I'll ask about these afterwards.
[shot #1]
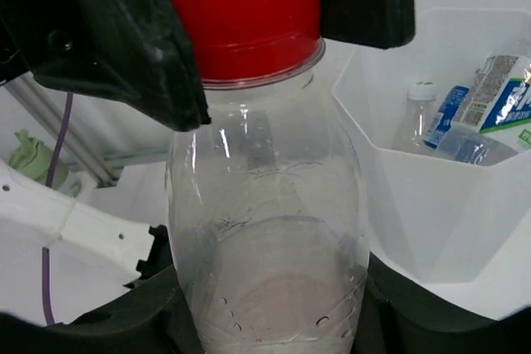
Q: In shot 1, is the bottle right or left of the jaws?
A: Right.
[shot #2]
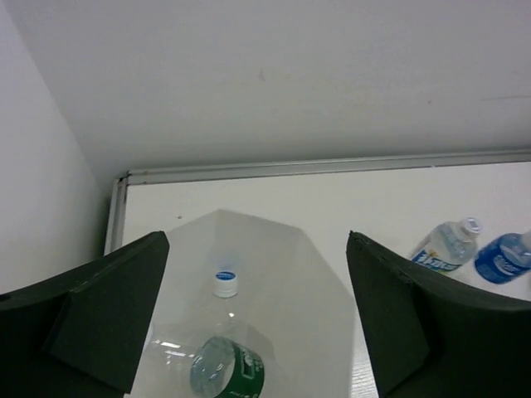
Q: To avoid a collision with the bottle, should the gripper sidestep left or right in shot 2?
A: Left.
